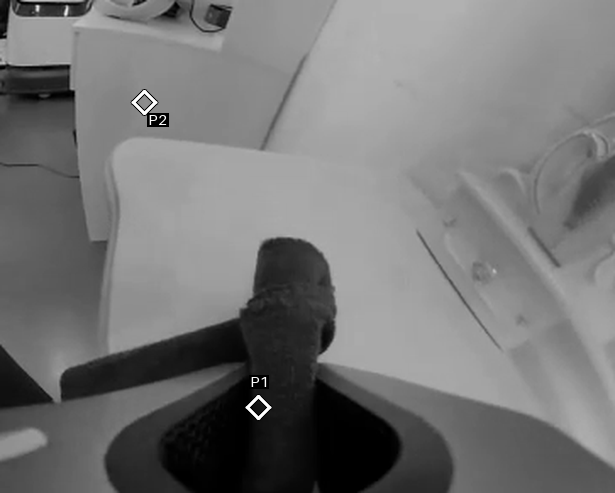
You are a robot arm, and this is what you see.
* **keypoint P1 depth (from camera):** 80 millimeters
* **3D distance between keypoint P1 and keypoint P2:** 751 millimeters
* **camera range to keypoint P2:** 538 millimeters
